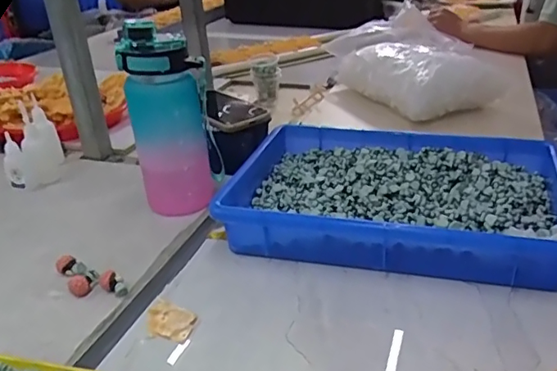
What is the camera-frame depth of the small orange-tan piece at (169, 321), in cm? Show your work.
Opposite edges: (147, 311), (192, 331)
True size across the line of sight ≈ 4.4 cm
Size in pixels = √((192 - 147)² + (331 - 311)²) = 49 px
Focal length ≈ 530 px
Depth = focal length × true size / size in pixels = 530 × 4.4 / 49 = 47.6 cm
